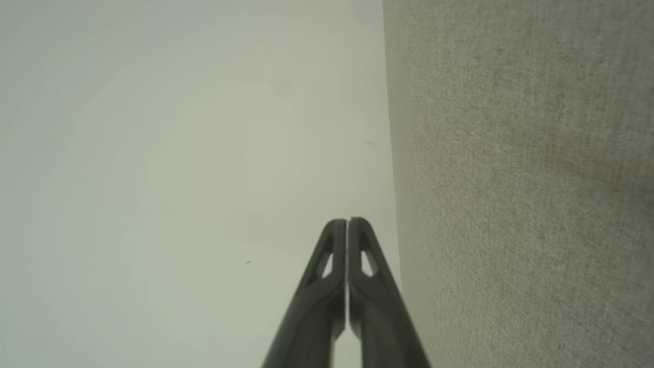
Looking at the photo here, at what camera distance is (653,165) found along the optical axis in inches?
3.69

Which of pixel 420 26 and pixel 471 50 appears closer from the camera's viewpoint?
pixel 471 50

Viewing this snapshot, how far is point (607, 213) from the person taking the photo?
11.0cm

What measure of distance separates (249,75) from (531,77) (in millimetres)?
404

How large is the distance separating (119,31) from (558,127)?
0.496m

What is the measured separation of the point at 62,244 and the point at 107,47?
27.0 cm

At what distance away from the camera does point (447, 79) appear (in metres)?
0.212

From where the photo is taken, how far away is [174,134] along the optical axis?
0.502 m

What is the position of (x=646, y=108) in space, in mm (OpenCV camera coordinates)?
(88, -21, 95)

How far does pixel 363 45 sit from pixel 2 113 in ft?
1.475

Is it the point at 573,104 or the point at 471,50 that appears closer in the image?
the point at 573,104

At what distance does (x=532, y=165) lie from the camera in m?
0.144

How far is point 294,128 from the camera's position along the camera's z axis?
1.677ft

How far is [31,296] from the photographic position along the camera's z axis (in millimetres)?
540

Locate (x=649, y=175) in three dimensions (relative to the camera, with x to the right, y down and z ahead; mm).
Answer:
(91, -3, 95)

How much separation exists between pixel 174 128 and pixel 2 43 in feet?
0.673

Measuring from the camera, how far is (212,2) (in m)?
0.471

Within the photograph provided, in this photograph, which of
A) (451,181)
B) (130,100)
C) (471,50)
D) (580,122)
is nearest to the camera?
(580,122)

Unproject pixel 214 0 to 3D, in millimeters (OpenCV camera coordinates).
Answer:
(-131, -216, 471)

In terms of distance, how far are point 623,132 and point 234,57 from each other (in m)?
0.454

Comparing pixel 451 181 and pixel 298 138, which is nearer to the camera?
pixel 451 181

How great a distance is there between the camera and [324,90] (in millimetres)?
500

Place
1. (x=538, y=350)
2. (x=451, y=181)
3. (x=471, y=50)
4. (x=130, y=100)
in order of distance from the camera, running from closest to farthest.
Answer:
(x=538, y=350), (x=471, y=50), (x=451, y=181), (x=130, y=100)
